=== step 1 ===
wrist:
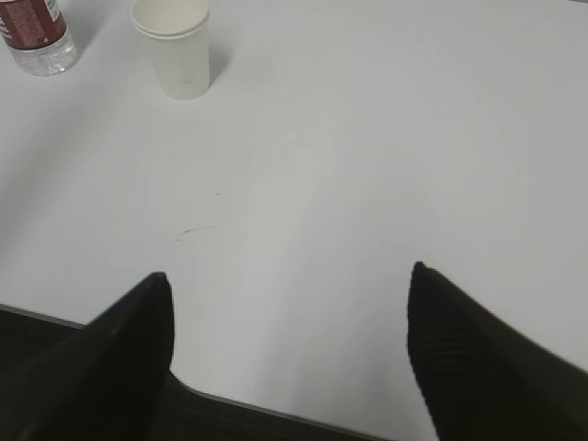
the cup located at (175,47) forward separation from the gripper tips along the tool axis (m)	0.346
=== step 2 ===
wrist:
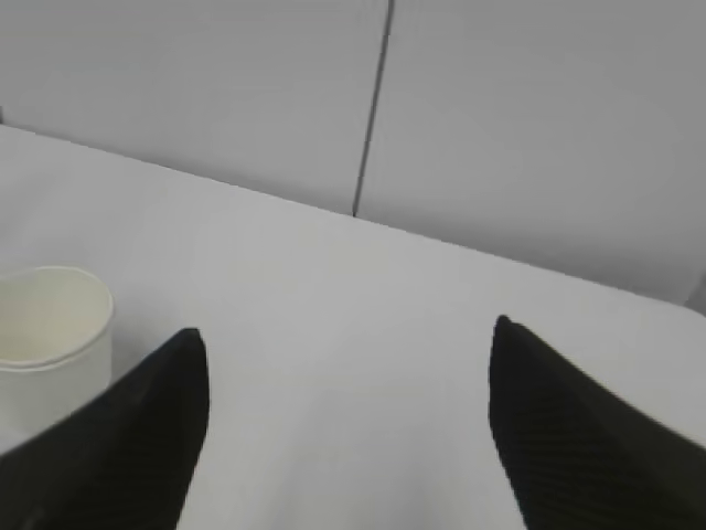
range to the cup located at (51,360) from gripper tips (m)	0.216
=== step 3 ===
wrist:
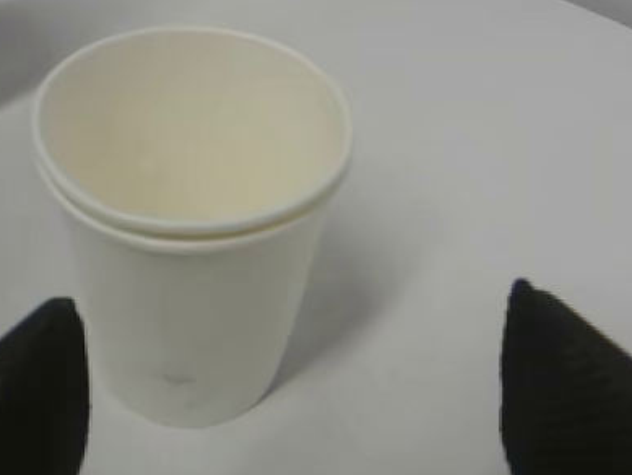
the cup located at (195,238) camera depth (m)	0.160
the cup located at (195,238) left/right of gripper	left
